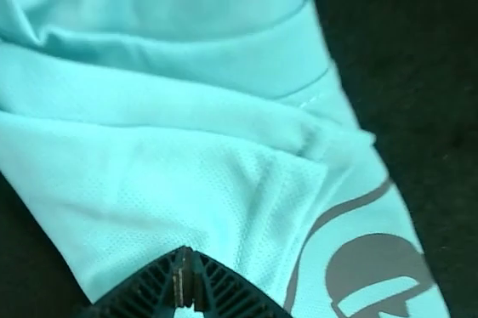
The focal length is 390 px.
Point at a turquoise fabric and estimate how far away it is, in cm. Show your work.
Pixel: (147, 170)
Edges: (69, 266), (369, 132)
Span in pixels = √((369 - 69)² + (266 - 132)²) = 329 px
Physical span ≈ 12.1 cm
Distance = focal length × physical span / span in pixels = 390 × 12.1 / 329 = 14.3 cm
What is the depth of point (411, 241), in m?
0.15
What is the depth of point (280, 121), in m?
0.13
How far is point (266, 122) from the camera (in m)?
0.14
